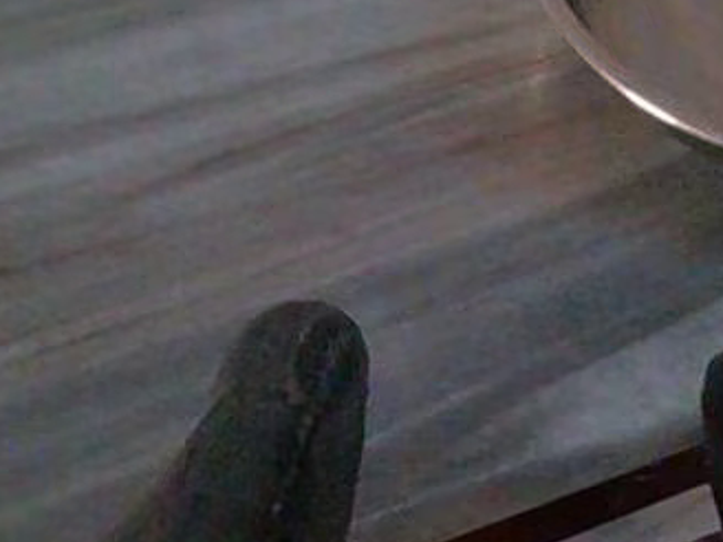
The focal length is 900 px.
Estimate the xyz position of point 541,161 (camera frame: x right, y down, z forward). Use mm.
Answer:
(50, -30, 245)

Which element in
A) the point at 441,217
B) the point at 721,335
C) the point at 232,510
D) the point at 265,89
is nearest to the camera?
the point at 232,510

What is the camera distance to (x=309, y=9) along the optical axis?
0.351m

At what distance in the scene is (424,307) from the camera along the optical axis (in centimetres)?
20.4

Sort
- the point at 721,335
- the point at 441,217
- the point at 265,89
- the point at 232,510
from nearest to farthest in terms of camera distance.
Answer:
the point at 232,510 < the point at 721,335 < the point at 441,217 < the point at 265,89

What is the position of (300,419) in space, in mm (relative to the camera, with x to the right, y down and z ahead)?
(-5, 13, 77)

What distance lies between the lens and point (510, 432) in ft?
0.566

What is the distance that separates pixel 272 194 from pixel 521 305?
0.082 meters

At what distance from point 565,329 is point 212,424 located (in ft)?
0.423

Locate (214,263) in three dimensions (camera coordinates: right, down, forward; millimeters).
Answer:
(-36, -2, 227)

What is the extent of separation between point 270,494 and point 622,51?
21.1 cm

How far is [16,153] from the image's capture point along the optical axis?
283 millimetres

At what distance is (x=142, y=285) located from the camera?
0.734ft

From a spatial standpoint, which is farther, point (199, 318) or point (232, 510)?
point (199, 318)

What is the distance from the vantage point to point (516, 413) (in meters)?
0.176

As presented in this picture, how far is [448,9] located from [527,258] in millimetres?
154

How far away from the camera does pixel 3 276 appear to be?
0.233m

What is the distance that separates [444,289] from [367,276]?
2.0 centimetres

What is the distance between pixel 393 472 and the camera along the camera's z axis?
16.9cm

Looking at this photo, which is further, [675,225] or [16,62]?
[16,62]

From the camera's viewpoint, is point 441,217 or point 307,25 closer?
point 441,217

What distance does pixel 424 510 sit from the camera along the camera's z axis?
163 millimetres

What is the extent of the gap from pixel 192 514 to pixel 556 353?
0.435ft
